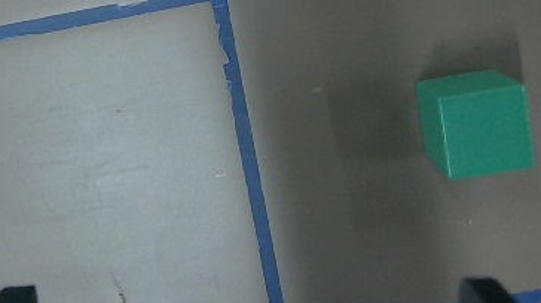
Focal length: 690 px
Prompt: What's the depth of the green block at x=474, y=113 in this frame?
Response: Maybe 388 mm.

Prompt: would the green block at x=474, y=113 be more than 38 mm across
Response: yep

